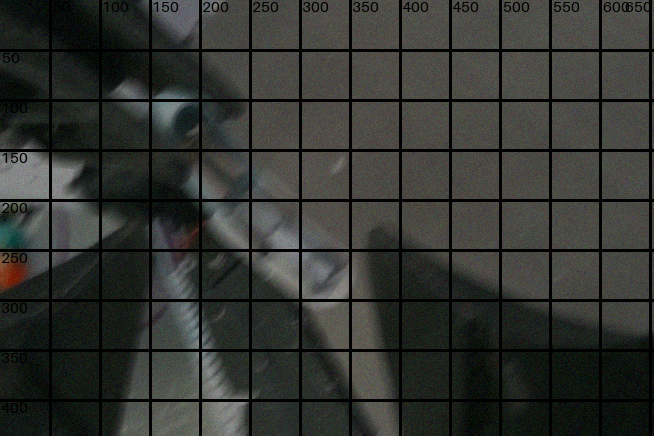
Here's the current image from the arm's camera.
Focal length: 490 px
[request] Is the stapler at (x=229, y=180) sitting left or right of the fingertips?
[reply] Left
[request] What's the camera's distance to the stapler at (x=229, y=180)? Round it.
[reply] 18 centimetres
